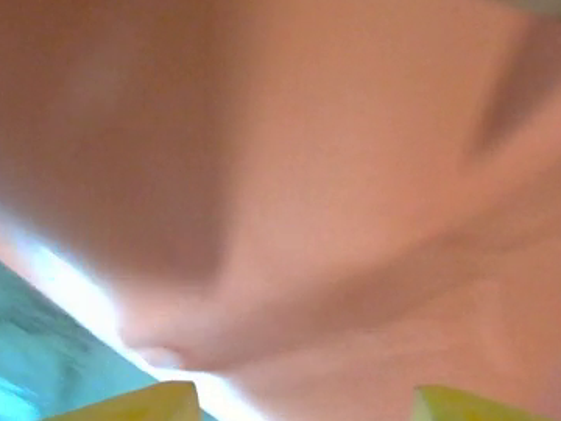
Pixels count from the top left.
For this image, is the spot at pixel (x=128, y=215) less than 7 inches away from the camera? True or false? true
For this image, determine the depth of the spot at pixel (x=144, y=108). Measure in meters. Its depth is about 0.089 meters.
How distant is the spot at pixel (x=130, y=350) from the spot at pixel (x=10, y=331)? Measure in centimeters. It's about 2.0 centimeters.
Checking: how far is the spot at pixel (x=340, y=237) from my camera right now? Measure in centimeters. Maybe 11.9 centimeters.
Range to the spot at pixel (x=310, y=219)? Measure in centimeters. 11.3 centimeters.
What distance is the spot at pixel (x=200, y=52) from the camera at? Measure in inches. 3.5 inches, roughly.
